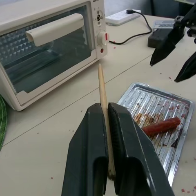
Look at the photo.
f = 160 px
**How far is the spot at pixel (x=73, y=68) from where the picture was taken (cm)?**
About 40.6 cm

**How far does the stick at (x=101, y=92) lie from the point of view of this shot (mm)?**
About 120 mm

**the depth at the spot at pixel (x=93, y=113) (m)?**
About 0.079 m

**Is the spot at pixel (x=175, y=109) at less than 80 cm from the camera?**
Yes

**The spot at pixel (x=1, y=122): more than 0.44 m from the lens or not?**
No

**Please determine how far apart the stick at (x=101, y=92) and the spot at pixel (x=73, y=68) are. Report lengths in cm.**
About 30.2 cm

